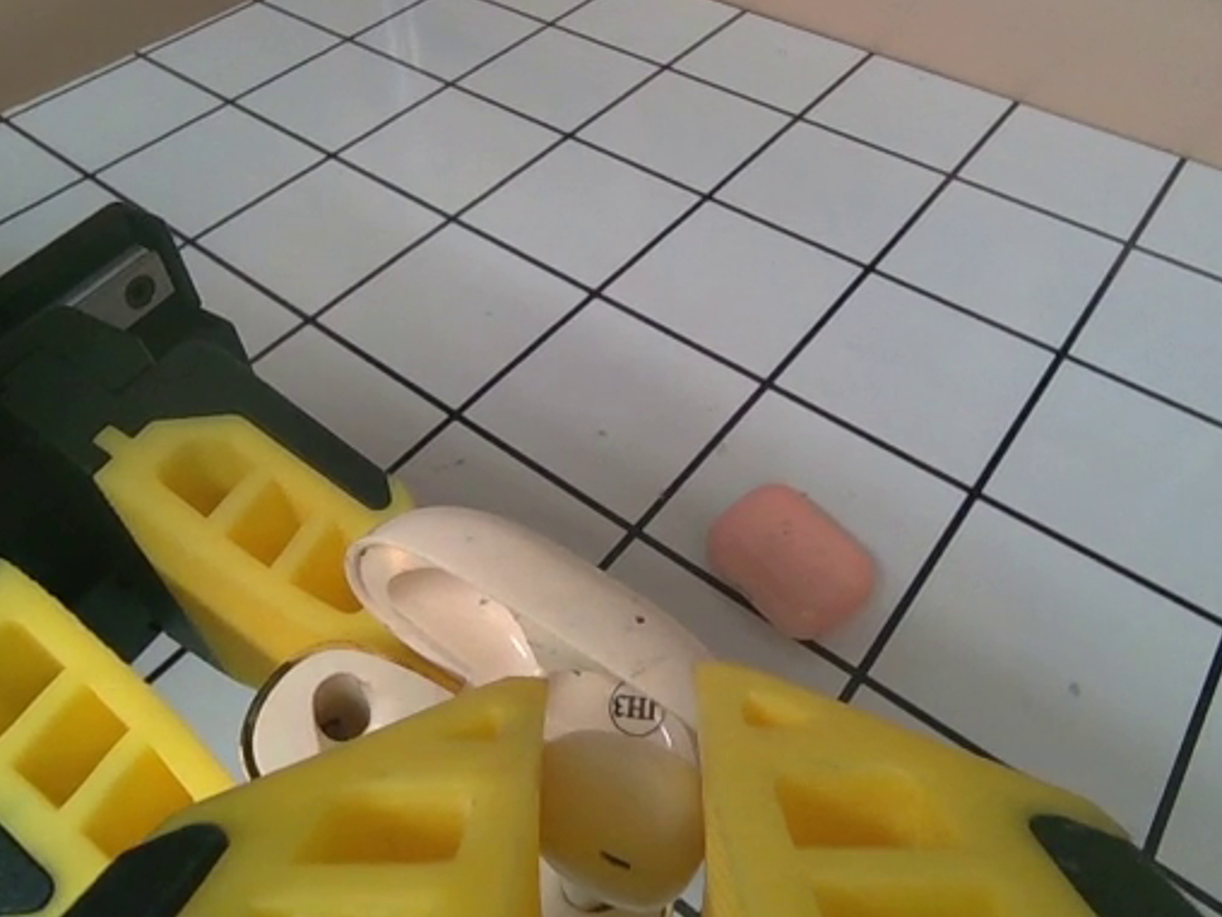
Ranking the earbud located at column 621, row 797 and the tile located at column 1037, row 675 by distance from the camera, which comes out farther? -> the tile
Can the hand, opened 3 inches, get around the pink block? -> yes
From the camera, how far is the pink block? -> 13.9 inches
